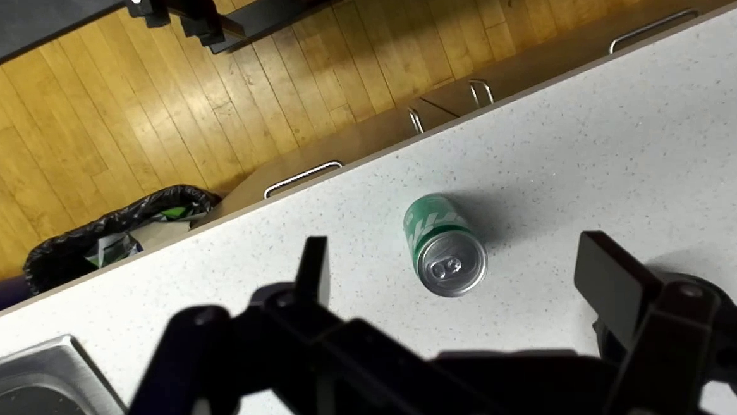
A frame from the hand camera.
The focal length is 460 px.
What depth does the camera see the point at (701, 349) at in centimeters? Number only.
Answer:
9.1
What is the depth value of the point at (355, 106) in centimeters? Number only.
Answer:
129.6
What depth does the camera see the point at (303, 127) at in centimeters? Number only.
Answer:
131.3
